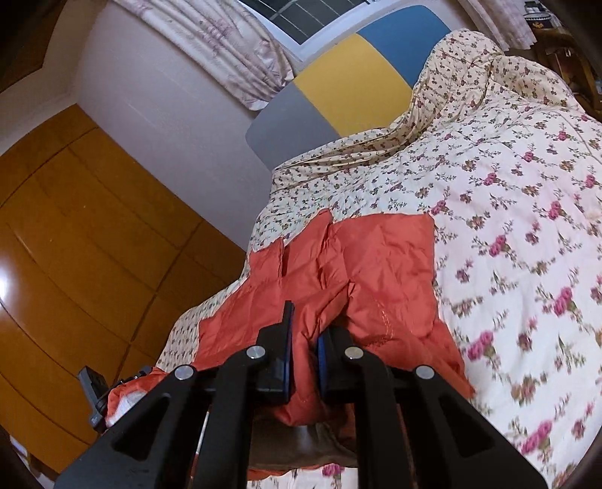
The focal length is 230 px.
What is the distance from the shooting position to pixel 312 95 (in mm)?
832

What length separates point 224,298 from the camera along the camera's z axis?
66.5 cm

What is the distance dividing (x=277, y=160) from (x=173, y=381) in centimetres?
111.2

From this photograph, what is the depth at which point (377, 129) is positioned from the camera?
0.759 metres

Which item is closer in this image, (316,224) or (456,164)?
(456,164)

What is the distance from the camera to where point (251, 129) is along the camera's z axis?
1041mm

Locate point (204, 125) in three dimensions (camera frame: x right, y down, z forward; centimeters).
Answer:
(-63.2, -84.2, 127.4)

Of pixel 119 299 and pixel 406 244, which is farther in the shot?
pixel 119 299

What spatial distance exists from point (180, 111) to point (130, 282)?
1.182m

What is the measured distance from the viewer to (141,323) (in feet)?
3.779

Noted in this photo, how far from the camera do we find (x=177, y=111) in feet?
3.935

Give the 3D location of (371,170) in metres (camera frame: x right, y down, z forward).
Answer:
(0.213, -0.242, 0.636)

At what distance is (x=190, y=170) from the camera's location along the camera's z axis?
5.113 ft

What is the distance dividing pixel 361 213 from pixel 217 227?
174.2 centimetres

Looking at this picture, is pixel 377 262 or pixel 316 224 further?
pixel 316 224

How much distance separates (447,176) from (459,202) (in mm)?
71

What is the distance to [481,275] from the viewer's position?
201mm

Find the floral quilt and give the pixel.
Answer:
(527, 233)
